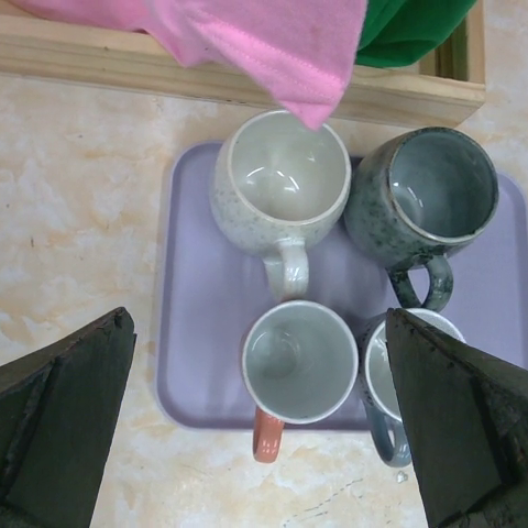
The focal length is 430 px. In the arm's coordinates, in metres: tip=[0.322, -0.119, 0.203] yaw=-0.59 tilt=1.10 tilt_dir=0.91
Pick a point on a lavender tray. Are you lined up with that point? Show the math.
Lavender tray: pixel (213, 290)
Going straight down, the gripper lands at: (228, 344)
Offset right in the picture ~ -0.012 m
Offset up in the picture ~ 0.040 m
Picture right, in the arm's axes = (cos(yaw), sin(yaw)) = (cos(-0.59), sin(-0.59)) = (0.831, -0.556)
Picture up, in the arm's axes = (-sin(yaw), cos(yaw)) = (0.556, 0.831)
Move = offset right * picture right + offset up * picture up = -0.012 * (0.831, -0.556) + 0.040 * (0.556, 0.831) = (0.012, 0.040) m
Goal = tip + move = (0.322, -0.119) + (0.012, 0.040) = (0.334, -0.079) m
Distance to move = sqrt(0.012**2 + 0.040**2) = 0.042 m
Lined up (within 0.02 m)? 0.042 >= 0.02, so no
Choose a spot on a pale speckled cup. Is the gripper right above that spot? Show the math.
Pale speckled cup: pixel (279, 189)
Going straight down, the gripper lands at: (228, 344)
Offset right in the picture ~ 0.038 m
Offset up in the picture ~ 0.122 m
Picture right, in the arm's axes = (cos(yaw), sin(yaw)) = (cos(-0.59), sin(-0.59)) = (0.831, -0.556)
Picture up, in the arm's axes = (-sin(yaw), cos(yaw)) = (0.556, 0.831)
Move = offset right * picture right + offset up * picture up = 0.038 * (0.831, -0.556) + 0.122 * (0.556, 0.831) = (0.099, 0.080) m
Goal = tip + move = (0.322, -0.119) + (0.099, 0.080) = (0.421, -0.039) m
Distance to move = sqrt(0.099**2 + 0.080**2) = 0.127 m
Lined up (within 0.02 m)? 0.127 >= 0.02, so no
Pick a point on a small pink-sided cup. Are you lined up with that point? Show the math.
Small pink-sided cup: pixel (299, 349)
Going straight down, the gripper lands at: (228, 344)
Offset right in the picture ~ 0.053 m
Offset up in the picture ~ -0.004 m
Picture right, in the arm's axes = (cos(yaw), sin(yaw)) = (cos(-0.59), sin(-0.59)) = (0.831, -0.556)
Picture up, in the arm's axes = (-sin(yaw), cos(yaw)) = (0.556, 0.831)
Move = offset right * picture right + offset up * picture up = 0.053 * (0.831, -0.556) + (-0.004) * (0.556, 0.831) = (0.042, -0.033) m
Goal = tip + move = (0.322, -0.119) + (0.042, -0.033) = (0.364, -0.152) m
Distance to move = sqrt(0.042**2 + (-0.033)**2) = 0.053 m
Lined up (within 0.02 m)? 0.053 >= 0.02, so no
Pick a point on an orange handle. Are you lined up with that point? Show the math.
Orange handle: pixel (267, 426)
Going straight down, the gripper lands at: (228, 344)
Offset right in the picture ~ 0.020 m
Offset up in the picture ~ -0.051 m
Picture right, in the arm's axes = (cos(yaw), sin(yaw)) = (cos(-0.59), sin(-0.59)) = (0.831, -0.556)
Picture up, in the arm's axes = (-sin(yaw), cos(yaw)) = (0.556, 0.831)
Move = offset right * picture right + offset up * picture up = 0.020 * (0.831, -0.556) + (-0.051) * (0.556, 0.831) = (-0.012, -0.054) m
Goal = tip + move = (0.322, -0.119) + (-0.012, -0.054) = (0.310, -0.173) m
Distance to move = sqrt((-0.012)**2 + (-0.054)**2) = 0.055 m
Lined up (within 0.02 m)? 0.055 >= 0.02, so no
